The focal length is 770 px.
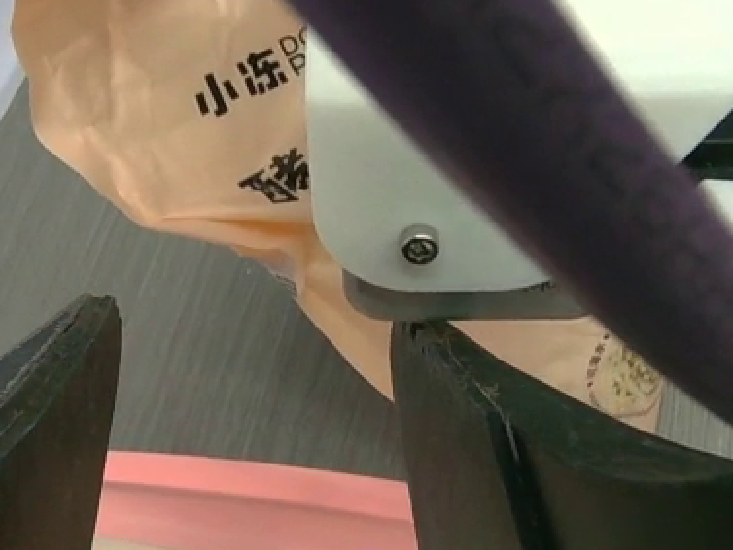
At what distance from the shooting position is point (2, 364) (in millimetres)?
103

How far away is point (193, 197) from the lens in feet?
0.695

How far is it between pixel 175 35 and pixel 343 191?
0.477 feet

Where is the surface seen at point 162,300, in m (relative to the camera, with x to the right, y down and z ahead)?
(-0.119, 0.015, 0.434)

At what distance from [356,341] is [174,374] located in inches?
7.91

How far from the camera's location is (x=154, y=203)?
20.4 cm

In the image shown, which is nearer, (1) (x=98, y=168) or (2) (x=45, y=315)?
(1) (x=98, y=168)

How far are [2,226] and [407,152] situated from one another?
1.580 feet

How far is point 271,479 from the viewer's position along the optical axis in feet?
0.894

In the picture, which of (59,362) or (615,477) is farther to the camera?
(59,362)

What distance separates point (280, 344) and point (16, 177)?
0.266 m

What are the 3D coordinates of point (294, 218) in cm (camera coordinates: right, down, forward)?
(-2.1, -1.6, 21.6)

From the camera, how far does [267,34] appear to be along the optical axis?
239 millimetres

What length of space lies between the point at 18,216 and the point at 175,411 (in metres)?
0.209

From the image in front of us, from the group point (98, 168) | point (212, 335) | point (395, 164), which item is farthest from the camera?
point (212, 335)

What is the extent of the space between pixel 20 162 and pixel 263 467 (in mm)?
365

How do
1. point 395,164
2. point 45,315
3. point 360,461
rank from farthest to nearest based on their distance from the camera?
point 45,315 → point 360,461 → point 395,164

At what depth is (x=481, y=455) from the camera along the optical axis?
9.3cm

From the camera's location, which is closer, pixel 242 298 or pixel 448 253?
pixel 448 253

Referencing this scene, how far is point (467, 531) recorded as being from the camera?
0.100m

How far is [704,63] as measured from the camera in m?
0.097

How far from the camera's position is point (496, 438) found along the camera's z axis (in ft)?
0.289

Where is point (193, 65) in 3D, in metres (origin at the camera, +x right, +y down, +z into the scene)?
(-0.053, -0.065, 0.228)
